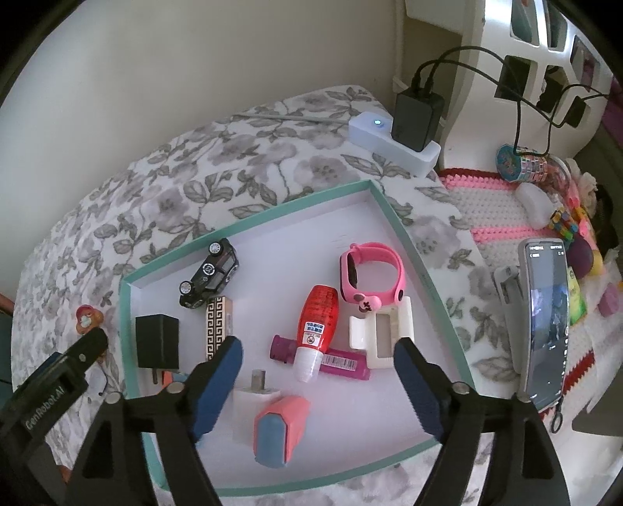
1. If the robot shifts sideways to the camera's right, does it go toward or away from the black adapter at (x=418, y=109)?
toward
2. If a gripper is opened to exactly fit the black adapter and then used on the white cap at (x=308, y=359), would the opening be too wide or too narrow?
too wide
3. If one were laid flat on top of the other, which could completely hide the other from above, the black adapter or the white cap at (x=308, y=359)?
the black adapter
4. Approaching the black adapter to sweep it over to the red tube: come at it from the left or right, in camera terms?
right
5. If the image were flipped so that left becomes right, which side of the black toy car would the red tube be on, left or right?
left
